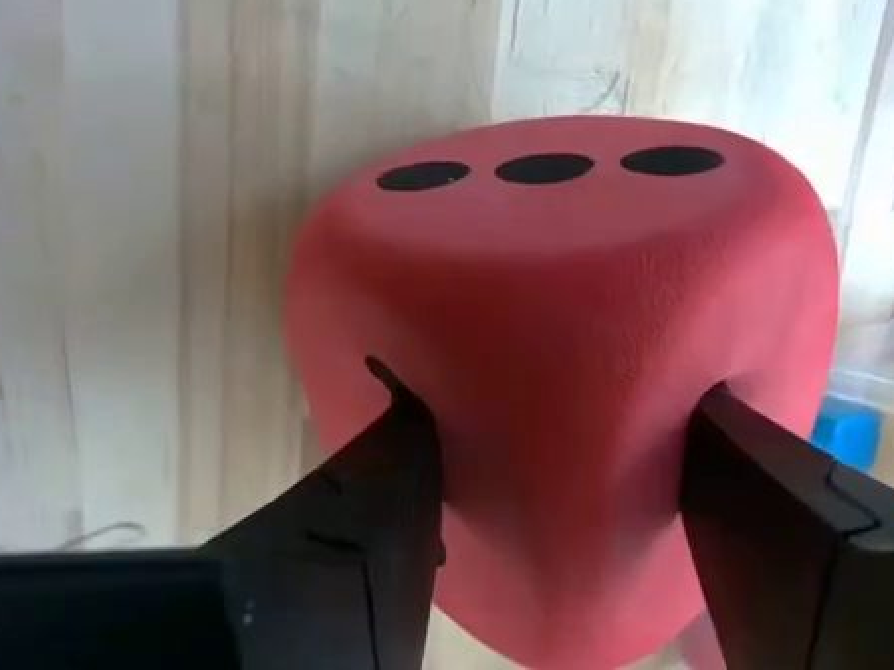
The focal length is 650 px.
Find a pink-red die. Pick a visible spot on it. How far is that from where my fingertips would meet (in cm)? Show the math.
Where the fingertips would meet: pixel (569, 420), depth ~ 10.9 cm
Pink-red die: pixel (558, 334), depth ~ 7.7 cm
Ahead = object depth - fingertip depth = 7.7 - 10.9 = -3.2 cm
Right of the fingertips ~ -0.4 cm
Down from the fingertips ~ -1.6 cm
Total distance = sqrt(ahead**2 + right**2 + down**2) = sqrt((-3.2)**2 + (-0.4)**2 + (-1.6)**2) = 3.6 cm
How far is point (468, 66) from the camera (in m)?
0.144
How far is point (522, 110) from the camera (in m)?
0.155
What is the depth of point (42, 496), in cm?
12.1
